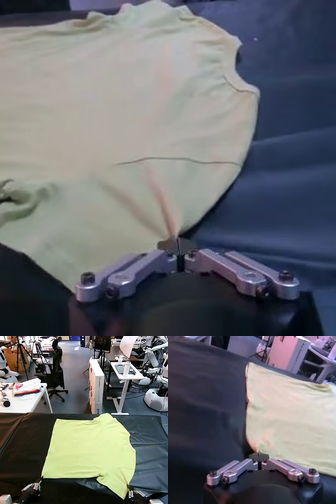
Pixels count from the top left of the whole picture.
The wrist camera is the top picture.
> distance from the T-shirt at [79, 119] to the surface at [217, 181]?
19.0 centimeters
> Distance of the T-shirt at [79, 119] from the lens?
37.1 centimeters
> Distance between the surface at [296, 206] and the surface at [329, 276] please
6.5 centimeters
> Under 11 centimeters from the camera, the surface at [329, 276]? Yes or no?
no
